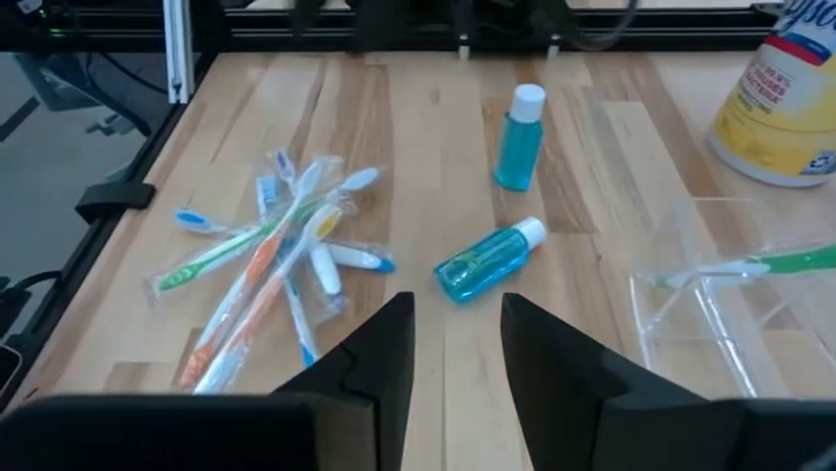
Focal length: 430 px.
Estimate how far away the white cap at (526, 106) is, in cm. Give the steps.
Real size ≈ 2.8 cm
Edges: (523, 121), (532, 84)
Apparent size = sqrt((532 - 523)^2 + (121 - 84)^2) = 38 px
Distance = focal length * real size / apparent size = 430 * 2.8 / 38 = 31.7 cm
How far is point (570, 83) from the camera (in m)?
0.48
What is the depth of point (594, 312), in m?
0.30
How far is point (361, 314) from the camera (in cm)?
30.3
